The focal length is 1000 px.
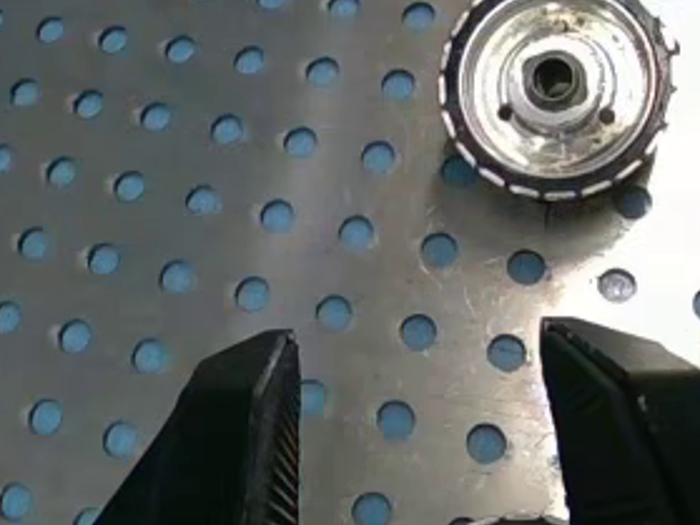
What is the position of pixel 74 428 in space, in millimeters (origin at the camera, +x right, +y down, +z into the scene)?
(-53, 32, 191)

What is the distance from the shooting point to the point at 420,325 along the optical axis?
18.4 cm

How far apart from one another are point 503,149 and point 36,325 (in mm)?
99

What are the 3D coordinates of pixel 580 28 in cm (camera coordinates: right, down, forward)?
(4.2, -4.3, 17.9)

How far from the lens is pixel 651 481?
7.4 cm

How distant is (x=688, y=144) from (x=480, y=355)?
0.055 meters

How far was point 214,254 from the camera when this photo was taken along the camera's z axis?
196 mm

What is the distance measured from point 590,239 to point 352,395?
2.03 inches

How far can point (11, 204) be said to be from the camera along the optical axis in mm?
210

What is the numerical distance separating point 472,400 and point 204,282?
0.057 metres

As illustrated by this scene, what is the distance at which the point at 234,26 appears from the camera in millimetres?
211

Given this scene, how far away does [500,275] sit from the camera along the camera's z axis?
0.182 m

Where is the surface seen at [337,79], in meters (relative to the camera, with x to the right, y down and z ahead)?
(-0.003, -0.038, 0.202)

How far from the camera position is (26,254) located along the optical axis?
0.675 feet

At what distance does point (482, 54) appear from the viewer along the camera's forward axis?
182mm

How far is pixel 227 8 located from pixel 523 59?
0.070 metres

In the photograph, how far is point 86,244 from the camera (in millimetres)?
203
